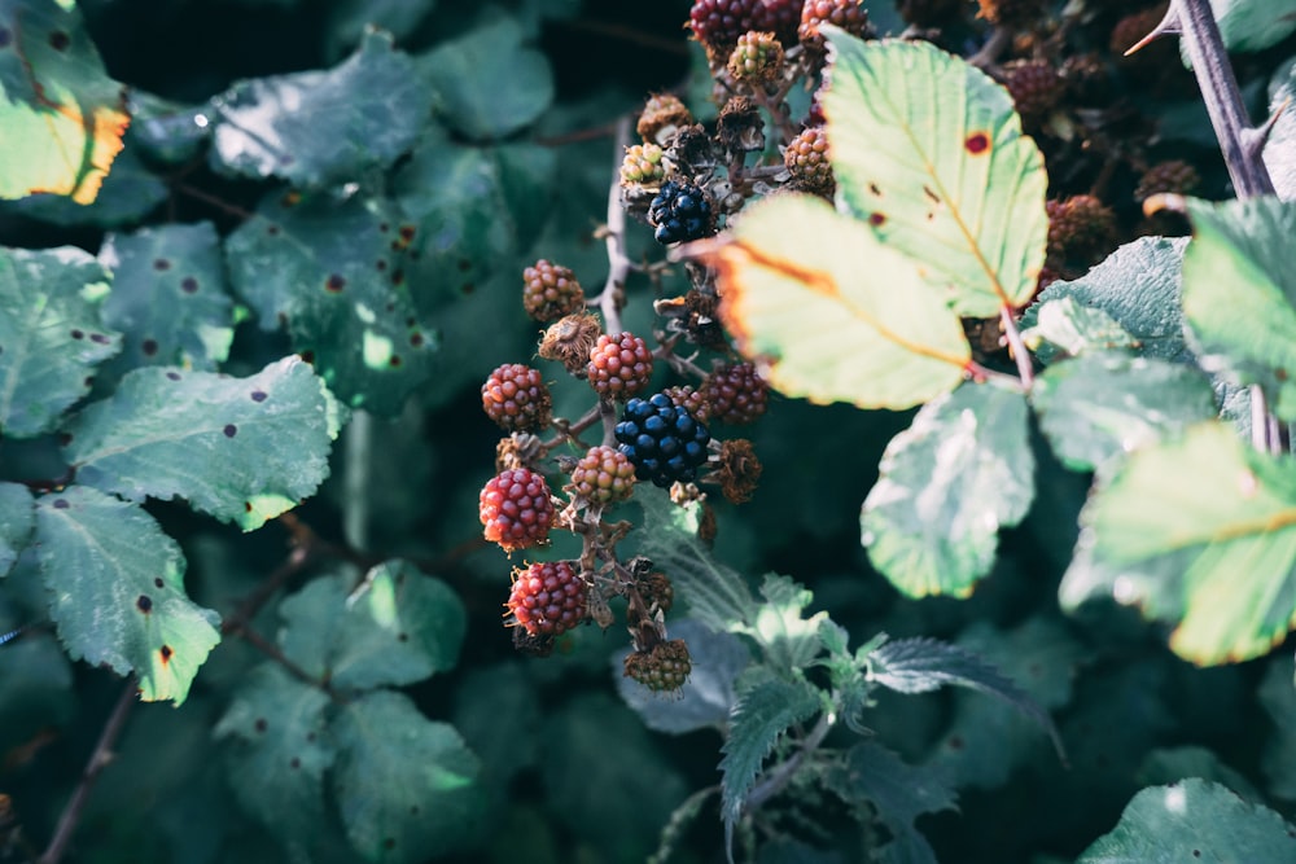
**What does the unripe red blackberry at (516, 509) measure across? Use cm.**
around 1.4 cm

**From this photo, how wide is the blackberry at (661, 441)? Use cm.**
around 1.6 cm

**What length does the sunlit leaf at (937, 167) have? Use cm.**
around 5.4 cm

**Depth to the blackberry at (661, 441), please. Use cm.**
around 25.8 cm

**Can you tell how far the sunlit leaf at (937, 167) is from the camera? Use cm.**
around 21.5 cm

